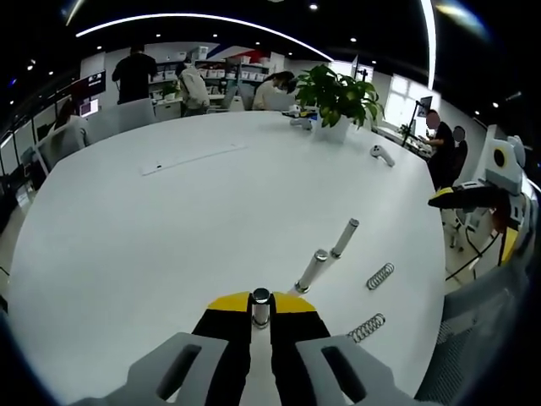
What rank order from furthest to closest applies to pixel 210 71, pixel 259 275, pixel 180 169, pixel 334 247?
pixel 210 71 → pixel 180 169 → pixel 334 247 → pixel 259 275

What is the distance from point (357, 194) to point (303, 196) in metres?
0.140

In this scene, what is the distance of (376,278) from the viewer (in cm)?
17.7

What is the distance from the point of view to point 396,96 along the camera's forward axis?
333.2 cm

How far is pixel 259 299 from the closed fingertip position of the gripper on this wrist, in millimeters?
12

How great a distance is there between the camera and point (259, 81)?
4755 mm

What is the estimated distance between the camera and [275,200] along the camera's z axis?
0.292m

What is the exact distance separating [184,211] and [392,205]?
42.4 cm

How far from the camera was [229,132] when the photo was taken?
591 mm

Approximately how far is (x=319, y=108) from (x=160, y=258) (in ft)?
2.215

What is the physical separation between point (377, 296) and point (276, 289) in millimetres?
126

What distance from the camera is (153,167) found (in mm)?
342

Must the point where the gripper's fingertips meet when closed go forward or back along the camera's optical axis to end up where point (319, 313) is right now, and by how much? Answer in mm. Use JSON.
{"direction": "forward", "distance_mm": 37}

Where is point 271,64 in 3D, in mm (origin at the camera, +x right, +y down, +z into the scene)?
(200, -5089, 4701)

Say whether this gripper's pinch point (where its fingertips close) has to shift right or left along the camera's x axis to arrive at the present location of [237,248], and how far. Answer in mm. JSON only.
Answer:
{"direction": "left", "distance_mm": 38}

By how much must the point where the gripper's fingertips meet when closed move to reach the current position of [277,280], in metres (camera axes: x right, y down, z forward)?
(0.009, 0.016, 0.065)

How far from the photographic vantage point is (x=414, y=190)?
448 millimetres

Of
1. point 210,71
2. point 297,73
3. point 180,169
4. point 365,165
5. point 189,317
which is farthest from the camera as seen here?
point 297,73

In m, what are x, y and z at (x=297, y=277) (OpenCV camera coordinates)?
(0.034, 0.073, 0.186)

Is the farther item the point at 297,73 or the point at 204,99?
the point at 297,73

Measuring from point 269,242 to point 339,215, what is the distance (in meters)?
0.139

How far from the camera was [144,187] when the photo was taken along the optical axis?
0.281m

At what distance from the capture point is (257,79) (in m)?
4.594

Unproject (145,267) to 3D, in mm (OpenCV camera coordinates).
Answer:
(-138, 65, 164)

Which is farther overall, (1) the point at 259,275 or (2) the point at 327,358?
(1) the point at 259,275

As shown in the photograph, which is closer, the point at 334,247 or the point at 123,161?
the point at 334,247

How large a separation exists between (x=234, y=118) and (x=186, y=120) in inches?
9.84
